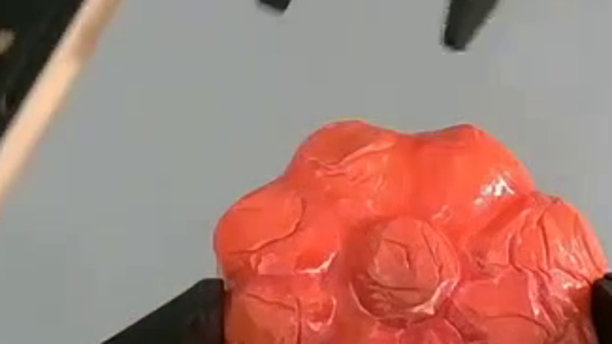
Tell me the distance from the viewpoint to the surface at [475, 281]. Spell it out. nine centimetres
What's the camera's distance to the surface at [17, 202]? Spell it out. twenty-seven centimetres
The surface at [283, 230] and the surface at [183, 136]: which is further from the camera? the surface at [183, 136]
